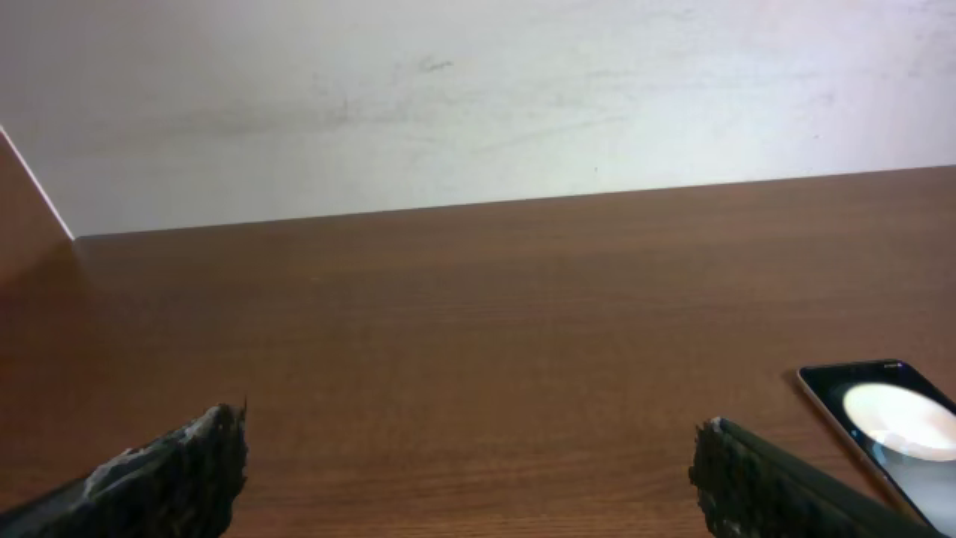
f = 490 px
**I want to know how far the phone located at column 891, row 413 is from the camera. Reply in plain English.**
It's roughly 284 millimeters from the lens.

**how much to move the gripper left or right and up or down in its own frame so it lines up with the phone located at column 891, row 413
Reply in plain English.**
It's 245 millimeters right and 129 millimeters down.

